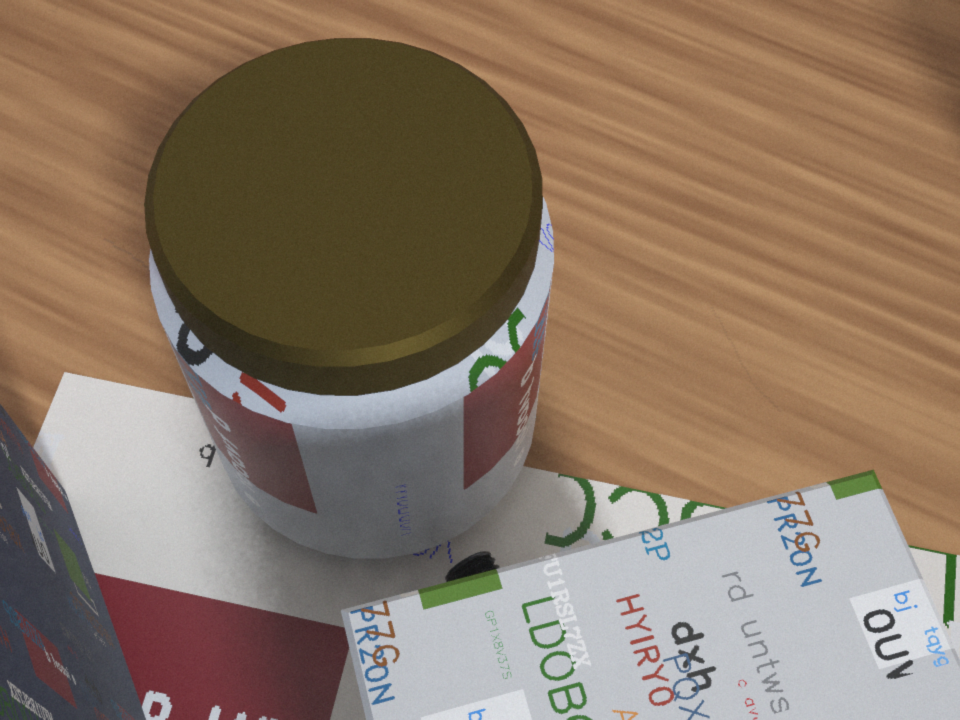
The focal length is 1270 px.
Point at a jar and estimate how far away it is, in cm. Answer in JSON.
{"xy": [356, 289], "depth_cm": 21.3}
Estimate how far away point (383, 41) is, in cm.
23.8
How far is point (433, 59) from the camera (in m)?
0.24
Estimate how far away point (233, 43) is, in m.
0.36
